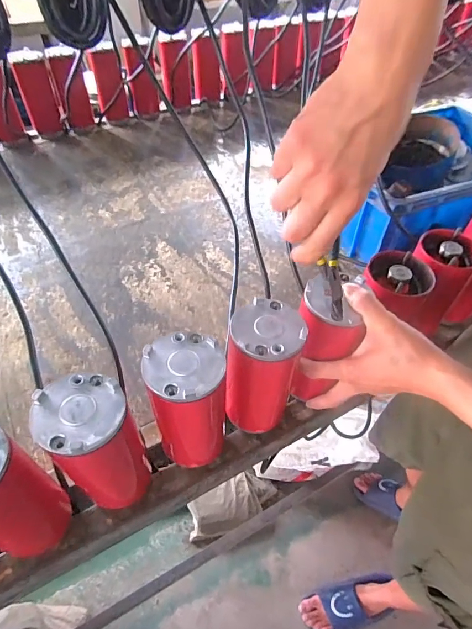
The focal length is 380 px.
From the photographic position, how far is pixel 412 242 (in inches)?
25.00

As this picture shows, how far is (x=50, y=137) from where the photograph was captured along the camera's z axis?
1130 mm

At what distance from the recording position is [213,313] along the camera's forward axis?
0.629 metres

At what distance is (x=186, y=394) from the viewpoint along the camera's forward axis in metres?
0.311

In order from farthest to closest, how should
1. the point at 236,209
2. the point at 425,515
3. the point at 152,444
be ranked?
1. the point at 236,209
2. the point at 425,515
3. the point at 152,444

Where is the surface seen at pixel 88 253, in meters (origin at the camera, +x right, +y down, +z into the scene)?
(-0.278, -0.105, 0.737)

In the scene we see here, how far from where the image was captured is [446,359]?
1.147ft

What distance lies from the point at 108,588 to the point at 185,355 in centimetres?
105.4

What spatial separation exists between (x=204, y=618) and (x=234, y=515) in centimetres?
28.8

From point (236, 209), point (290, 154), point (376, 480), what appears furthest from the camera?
point (376, 480)

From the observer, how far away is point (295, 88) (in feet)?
4.360

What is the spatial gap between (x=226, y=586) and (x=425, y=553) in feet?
2.288

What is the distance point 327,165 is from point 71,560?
46.3cm

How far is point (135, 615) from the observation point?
912 millimetres

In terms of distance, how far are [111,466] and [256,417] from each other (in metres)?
0.186

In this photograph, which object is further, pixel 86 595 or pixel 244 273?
pixel 86 595

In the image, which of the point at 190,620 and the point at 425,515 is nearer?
the point at 425,515

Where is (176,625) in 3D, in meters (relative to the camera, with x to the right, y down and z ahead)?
(-0.166, 0.868, 0.927)

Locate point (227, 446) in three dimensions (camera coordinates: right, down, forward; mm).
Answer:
(-11, 171, 460)

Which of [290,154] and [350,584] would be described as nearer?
[290,154]

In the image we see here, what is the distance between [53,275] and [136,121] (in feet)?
2.329

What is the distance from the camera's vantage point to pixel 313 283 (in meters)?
0.411

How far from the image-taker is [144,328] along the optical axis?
23.79 inches
